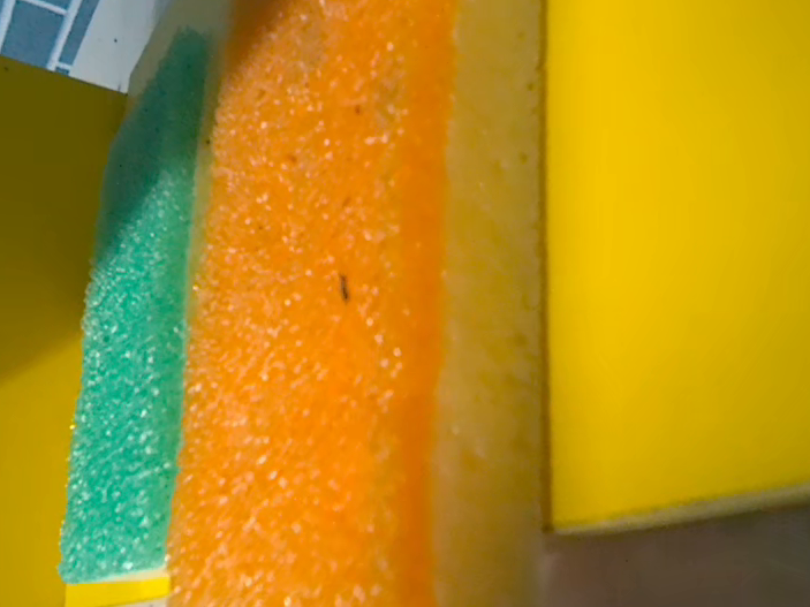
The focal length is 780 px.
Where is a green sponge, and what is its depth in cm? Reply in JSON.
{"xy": [144, 226], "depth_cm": 18.6}
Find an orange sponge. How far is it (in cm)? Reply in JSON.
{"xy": [360, 438], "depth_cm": 9.1}
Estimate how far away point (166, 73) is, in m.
0.195
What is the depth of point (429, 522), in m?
0.082
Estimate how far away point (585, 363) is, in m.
0.090
